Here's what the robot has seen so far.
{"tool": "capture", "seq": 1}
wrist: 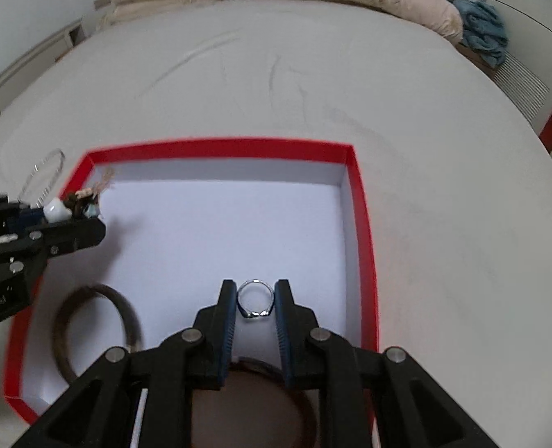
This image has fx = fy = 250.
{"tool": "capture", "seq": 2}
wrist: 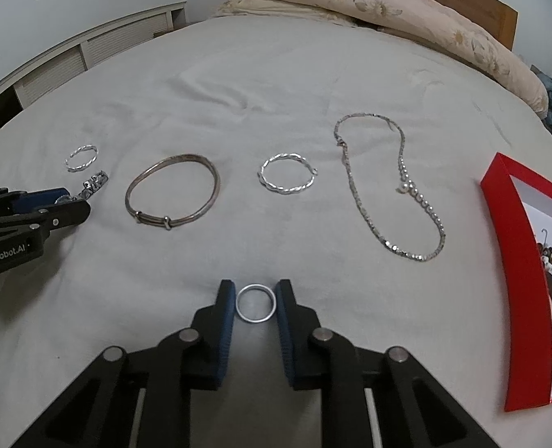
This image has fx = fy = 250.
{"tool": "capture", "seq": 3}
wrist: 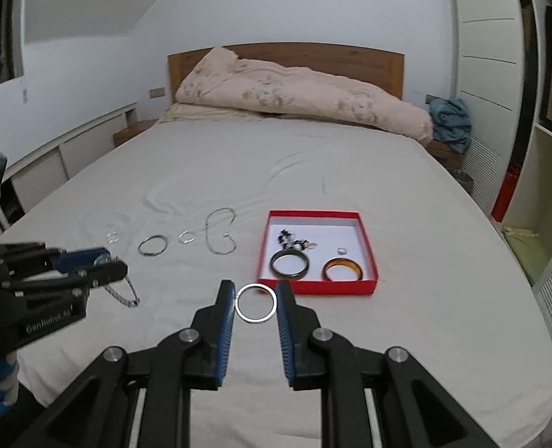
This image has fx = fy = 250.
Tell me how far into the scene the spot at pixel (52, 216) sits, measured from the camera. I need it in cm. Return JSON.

{"answer_cm": 61.4}

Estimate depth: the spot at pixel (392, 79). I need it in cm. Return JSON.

{"answer_cm": 149.2}

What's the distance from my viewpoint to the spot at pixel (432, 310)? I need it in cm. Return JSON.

{"answer_cm": 37.3}

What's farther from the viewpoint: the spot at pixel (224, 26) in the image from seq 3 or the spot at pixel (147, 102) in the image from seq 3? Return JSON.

{"answer": "spot at pixel (147, 102) in the image from seq 3"}

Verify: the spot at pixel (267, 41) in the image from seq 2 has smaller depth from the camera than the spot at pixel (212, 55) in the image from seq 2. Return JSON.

{"answer": false}

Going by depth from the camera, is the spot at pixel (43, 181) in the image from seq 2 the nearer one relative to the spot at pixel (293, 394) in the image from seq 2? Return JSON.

{"answer": false}

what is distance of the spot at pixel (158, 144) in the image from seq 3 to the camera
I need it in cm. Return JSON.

{"answer_cm": 114.8}

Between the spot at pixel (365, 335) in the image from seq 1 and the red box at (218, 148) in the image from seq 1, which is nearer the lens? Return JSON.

{"answer": "spot at pixel (365, 335) in the image from seq 1"}

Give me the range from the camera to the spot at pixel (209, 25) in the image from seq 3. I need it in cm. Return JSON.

{"answer_cm": 146.1}

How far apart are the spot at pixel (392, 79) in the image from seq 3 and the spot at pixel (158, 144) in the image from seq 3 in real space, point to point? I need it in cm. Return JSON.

{"answer_cm": 164.4}

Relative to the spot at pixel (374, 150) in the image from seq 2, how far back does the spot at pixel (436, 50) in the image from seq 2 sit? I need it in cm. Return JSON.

{"answer_cm": 54.1}

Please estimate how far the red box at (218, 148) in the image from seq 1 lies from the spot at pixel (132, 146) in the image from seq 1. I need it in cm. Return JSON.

{"answer_cm": 6.7}

